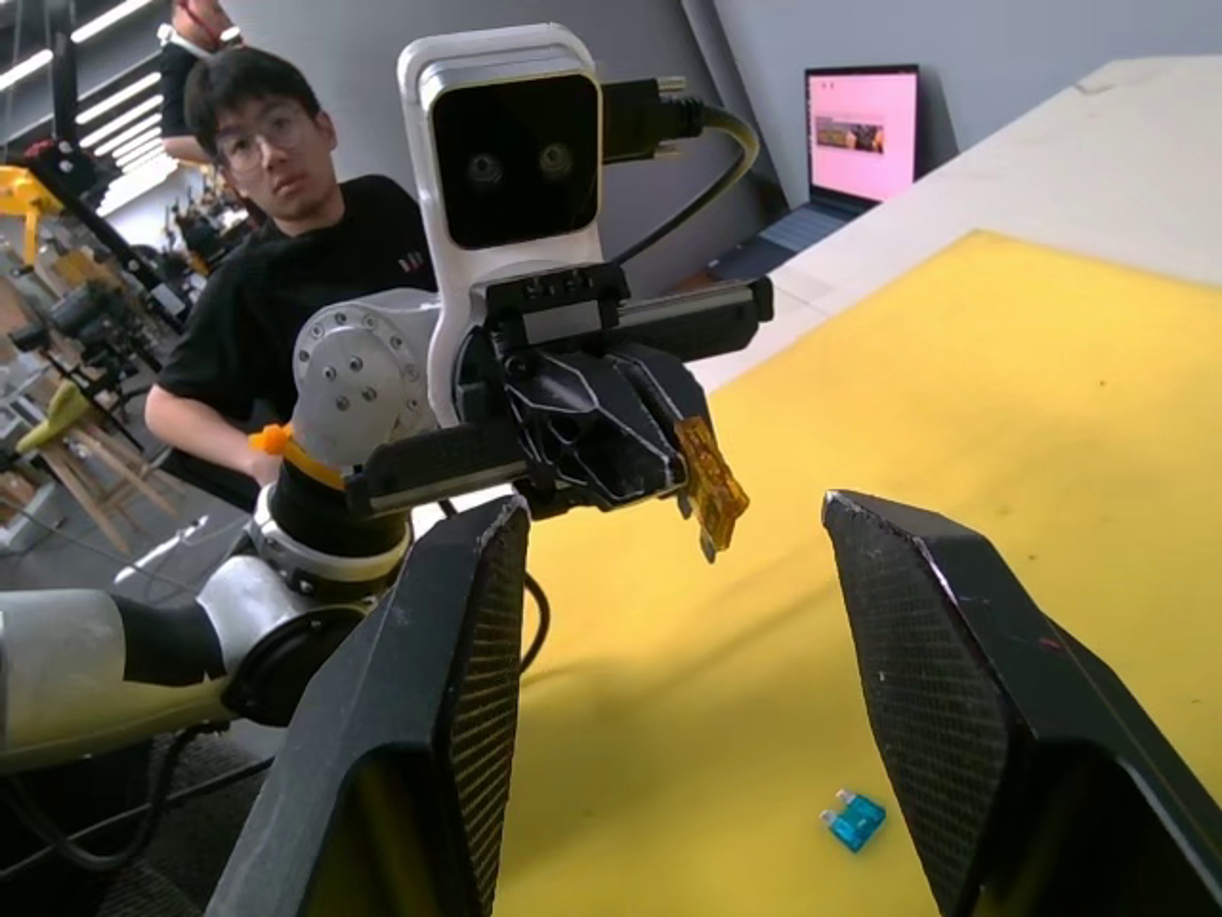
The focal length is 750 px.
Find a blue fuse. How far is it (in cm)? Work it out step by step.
Pixel: (854, 826)
Opposite edges: (837, 836), (867, 799)
Span in the image = sqrt((867 - 837)^2 + (836 - 799)^2) = 48 px
Real span: about 1.6 cm
Depth = focal length * real span / span in the image = 750 * 1.6 / 48 = 25.0 cm
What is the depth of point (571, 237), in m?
0.19
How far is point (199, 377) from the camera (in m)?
1.00
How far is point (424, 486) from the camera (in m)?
0.16
